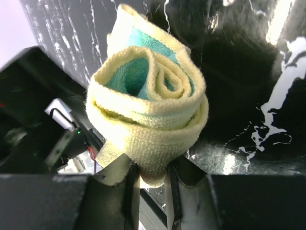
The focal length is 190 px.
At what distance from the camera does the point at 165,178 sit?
11.4 centimetres

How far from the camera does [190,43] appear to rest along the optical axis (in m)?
0.10

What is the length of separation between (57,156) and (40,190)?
19.2 centimetres

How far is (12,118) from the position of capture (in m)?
0.16

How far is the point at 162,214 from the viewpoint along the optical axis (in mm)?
283

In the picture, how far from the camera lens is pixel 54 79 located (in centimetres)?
17.3

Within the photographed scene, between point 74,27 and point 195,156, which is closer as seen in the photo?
point 195,156

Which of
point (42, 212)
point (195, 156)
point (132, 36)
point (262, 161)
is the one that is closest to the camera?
point (42, 212)

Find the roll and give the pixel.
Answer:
[147,100]

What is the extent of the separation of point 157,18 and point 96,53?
124mm

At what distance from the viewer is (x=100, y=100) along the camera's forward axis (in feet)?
0.25

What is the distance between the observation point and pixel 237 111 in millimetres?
98

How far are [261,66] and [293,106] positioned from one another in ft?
0.07

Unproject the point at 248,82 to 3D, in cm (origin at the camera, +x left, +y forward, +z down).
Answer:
(-4.4, 8.7, -1.6)

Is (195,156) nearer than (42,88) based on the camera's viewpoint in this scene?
Yes

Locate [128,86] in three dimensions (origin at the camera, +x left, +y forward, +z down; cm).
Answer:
(1.3, 9.3, -1.5)

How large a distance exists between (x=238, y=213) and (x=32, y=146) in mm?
196

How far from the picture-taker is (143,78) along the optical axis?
0.308ft
